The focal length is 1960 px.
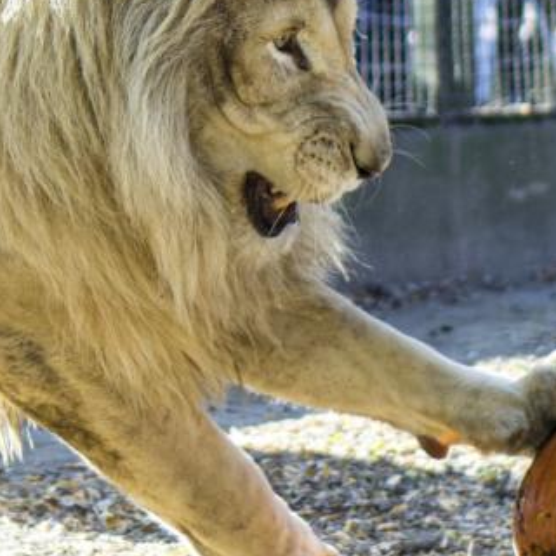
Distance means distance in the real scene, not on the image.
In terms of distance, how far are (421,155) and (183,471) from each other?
561 cm

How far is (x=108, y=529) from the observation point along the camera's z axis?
16.5 ft

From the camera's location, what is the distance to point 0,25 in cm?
360

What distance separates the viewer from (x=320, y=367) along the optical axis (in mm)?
3909

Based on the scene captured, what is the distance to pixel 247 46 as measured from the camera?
3672mm

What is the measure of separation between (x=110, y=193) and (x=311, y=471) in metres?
2.00

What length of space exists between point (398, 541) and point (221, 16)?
5.20ft

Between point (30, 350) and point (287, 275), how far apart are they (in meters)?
0.55

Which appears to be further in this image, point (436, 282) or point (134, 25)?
point (436, 282)

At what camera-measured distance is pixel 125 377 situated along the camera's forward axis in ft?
12.3

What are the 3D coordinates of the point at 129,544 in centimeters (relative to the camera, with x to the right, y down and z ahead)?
(-37, 65, 486)

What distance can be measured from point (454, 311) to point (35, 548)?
4.14m

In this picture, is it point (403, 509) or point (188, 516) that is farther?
point (403, 509)

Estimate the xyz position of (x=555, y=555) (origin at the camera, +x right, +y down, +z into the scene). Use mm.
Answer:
(509, 508, 3669)

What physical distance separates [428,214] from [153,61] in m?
5.80

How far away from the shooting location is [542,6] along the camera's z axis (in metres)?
9.99

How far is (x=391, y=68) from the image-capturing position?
909 centimetres

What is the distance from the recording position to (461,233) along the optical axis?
31.1 feet

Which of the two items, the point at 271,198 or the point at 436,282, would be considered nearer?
the point at 271,198

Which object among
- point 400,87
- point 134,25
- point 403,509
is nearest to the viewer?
point 134,25

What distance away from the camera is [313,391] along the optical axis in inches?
155

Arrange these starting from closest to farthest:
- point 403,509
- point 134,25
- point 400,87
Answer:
point 134,25 → point 403,509 → point 400,87

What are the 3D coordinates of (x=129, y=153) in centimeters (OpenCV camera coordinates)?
(-28, -23, 362)
